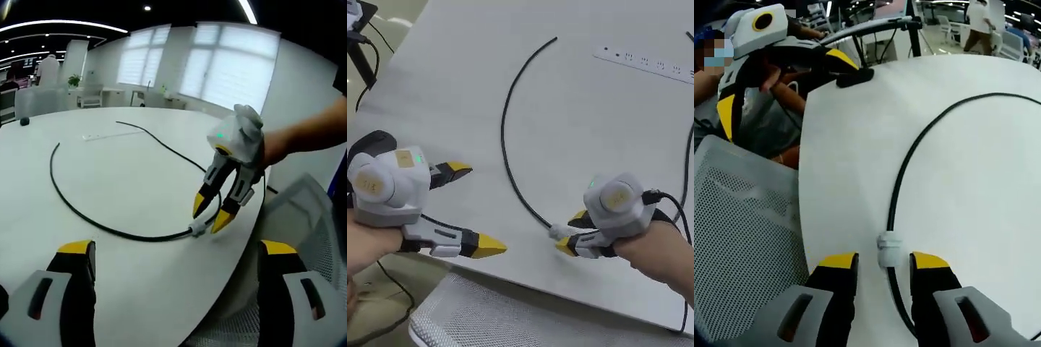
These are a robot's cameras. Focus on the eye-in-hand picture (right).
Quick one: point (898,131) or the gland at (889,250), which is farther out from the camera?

point (898,131)

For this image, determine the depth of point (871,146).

21 cm

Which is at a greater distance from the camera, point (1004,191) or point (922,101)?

point (922,101)

